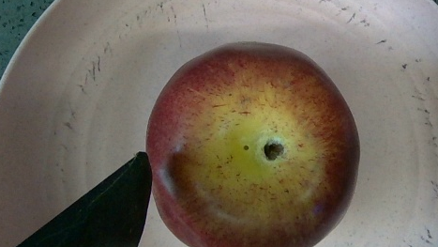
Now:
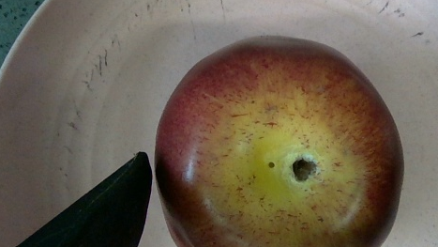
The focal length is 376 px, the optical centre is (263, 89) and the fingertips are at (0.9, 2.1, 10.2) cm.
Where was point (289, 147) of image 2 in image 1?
[260, 132]
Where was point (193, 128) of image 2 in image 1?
[180, 117]
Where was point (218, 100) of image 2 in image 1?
[201, 93]
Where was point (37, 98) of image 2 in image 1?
[35, 101]
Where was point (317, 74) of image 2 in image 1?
[284, 72]
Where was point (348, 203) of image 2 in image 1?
[309, 177]
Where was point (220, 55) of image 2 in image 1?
[203, 57]
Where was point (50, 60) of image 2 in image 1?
[47, 67]
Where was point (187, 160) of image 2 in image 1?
[175, 143]
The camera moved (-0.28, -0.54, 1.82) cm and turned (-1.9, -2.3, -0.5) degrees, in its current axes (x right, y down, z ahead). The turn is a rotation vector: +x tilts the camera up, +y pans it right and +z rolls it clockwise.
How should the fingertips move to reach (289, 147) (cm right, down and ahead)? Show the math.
In image 1: (260, 132)
Lens distortion: small
Without the rotation = (260, 132) rotated by (1.9, 2.3, 0.5) degrees = (275, 119)
Disparity in y = 119 - 147 = -28 px
Pixels from centre = 119 - 89 = 30 px
Depth = (focal length × move down - pixels from centre × move ahead) / disparity = (376 × (-0.54) - 30 × 1.82) / (-28) = (-203.04 - 54.6) / (-28) = -257.64 / (-28) = 9.2 cm
Right of the camera = (x - centre x) × depth / focal length = (289 - 263) × 9.2 / 376 = 0.6 cm
Down from the camera = (y - centre y) × depth / focal length = (147 - 89) × 9.2 / 376 = 1.4 cm
From the fingertips = (right, down, depth) - fingertips = (0.6, 1.4, 9.2) - (0.9, 2.1, 10.2) = (-0.3, -0.7, -1.0) cm
Between the fingers? maybe
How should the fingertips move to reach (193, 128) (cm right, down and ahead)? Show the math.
In image 1: (180, 117)
Lens distortion: small
Without the rotation = (180, 117) rotated by (1.9, 2.3, 0.5) degrees = (196, 104)
Disparity in y = 104 - 128 = -24 px
Pixels from centre = 104 - 89 = 15 px
Depth = (focal length × move down - pixels from centre × move ahead) / disparity = (376 × (-0.54) - 15 × 1.82) / (-24) = (-203.04 - 27.3) / (-24) = -230.34 / (-24) = 9.6 cm
Right of the camera = (x - centre x) × depth / focal length = (193 - 263) × 9.6 / 376 = -1.8 cm
Down from the camera = (y - centre y) × depth / focal length = (128 - 89) × 9.6 / 376 = 1.0 cm
From the fingertips = (right, down, depth) - fingertips = (-1.8, 1.0, 9.6) - (0.9, 2.1, 10.2) = (-2.7, -1.1, -0.6) cm
Between the fingers? maybe
